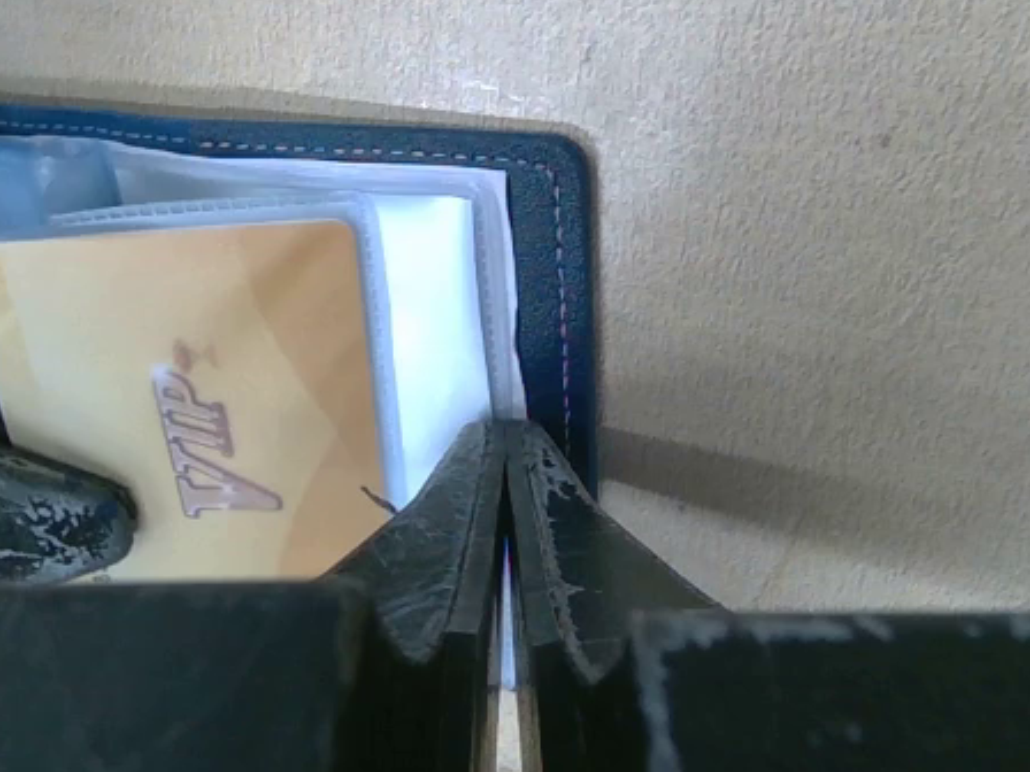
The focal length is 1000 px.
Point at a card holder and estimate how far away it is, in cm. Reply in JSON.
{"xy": [541, 159], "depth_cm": 13.0}
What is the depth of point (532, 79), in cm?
12.7
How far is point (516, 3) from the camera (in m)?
0.12
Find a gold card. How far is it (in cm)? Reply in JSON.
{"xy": [175, 341], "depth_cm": 14.6}
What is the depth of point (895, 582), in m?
0.14
